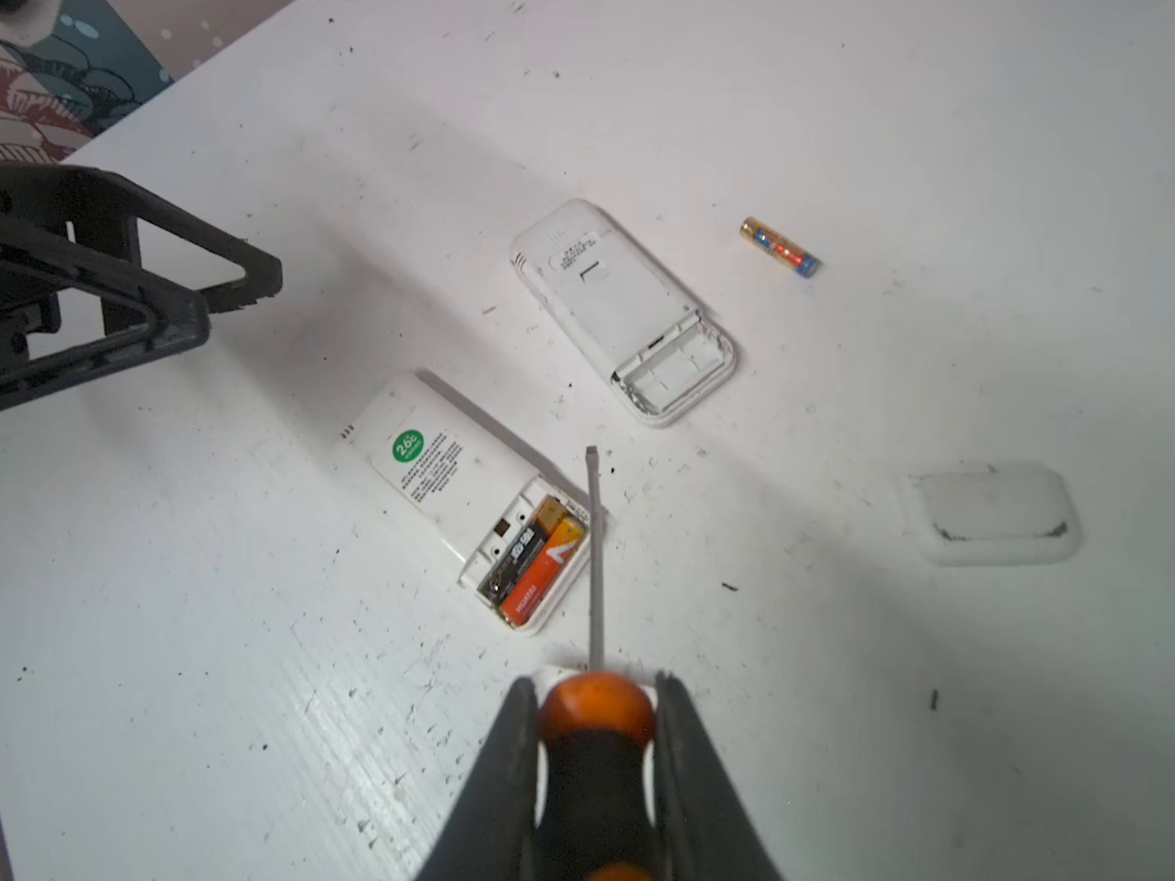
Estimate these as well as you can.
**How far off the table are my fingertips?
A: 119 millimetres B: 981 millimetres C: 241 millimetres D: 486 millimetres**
A

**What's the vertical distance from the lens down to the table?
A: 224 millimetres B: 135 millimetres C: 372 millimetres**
A

